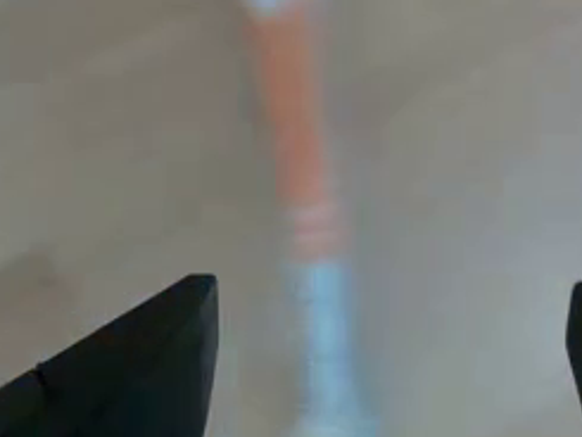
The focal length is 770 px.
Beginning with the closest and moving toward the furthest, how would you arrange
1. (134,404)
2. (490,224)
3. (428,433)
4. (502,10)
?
(134,404), (502,10), (490,224), (428,433)

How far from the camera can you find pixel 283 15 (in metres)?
0.137

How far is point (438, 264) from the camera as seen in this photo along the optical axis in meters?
0.166

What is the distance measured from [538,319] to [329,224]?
58mm

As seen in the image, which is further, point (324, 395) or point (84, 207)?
point (324, 395)

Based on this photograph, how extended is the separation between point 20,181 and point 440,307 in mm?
91

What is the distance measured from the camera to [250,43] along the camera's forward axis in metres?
0.138

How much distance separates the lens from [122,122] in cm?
14.0

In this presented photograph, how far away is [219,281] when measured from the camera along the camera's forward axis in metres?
0.158

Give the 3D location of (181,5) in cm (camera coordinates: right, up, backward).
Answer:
(-1.9, 3.7, -13.3)

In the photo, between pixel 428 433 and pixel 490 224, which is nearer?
pixel 490 224

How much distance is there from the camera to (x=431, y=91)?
0.486 feet

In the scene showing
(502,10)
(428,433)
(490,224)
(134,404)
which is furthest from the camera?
(428,433)

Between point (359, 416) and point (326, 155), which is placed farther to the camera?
point (359, 416)

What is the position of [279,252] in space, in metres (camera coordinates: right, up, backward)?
(-0.002, -0.007, -0.157)

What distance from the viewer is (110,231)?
14.9cm

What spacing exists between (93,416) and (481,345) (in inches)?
4.99

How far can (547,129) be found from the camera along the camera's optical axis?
15.6 cm

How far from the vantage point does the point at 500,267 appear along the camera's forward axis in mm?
169

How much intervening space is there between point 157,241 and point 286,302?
3.0 centimetres

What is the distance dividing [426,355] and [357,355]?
0.65 inches

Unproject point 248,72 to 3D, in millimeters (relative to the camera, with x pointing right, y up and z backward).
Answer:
(-8, 27, -140)
